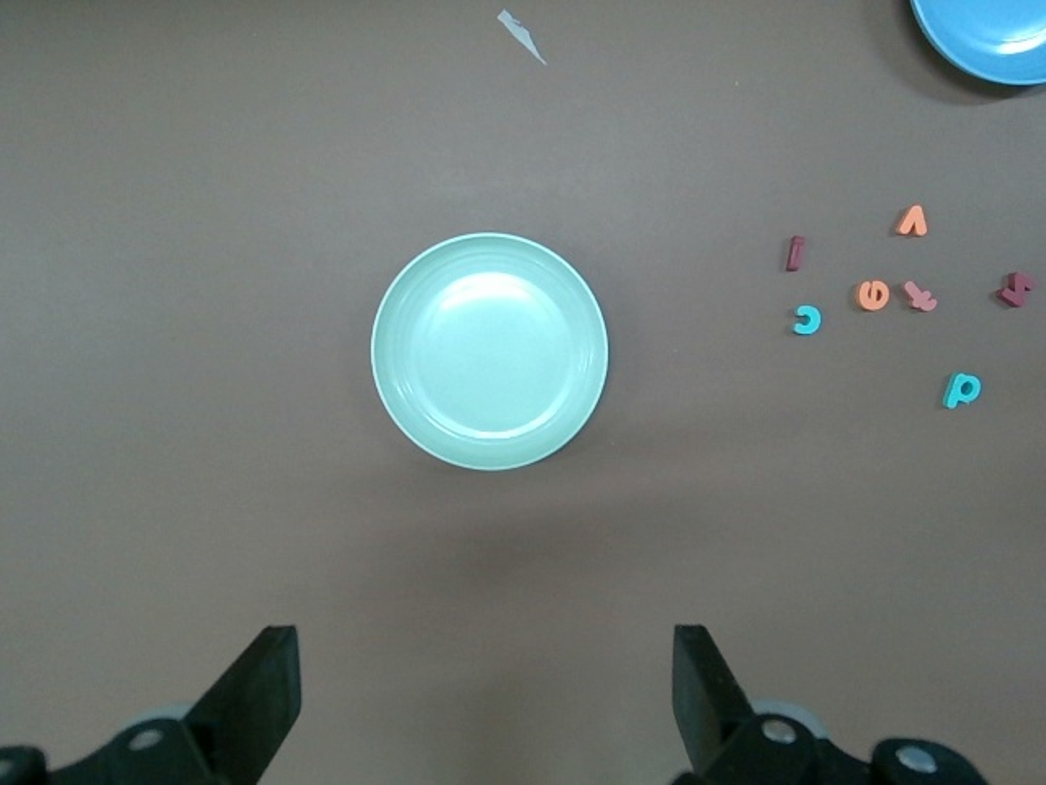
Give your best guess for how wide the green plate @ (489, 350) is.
The breadth of the green plate @ (489, 350) is about 198 mm.
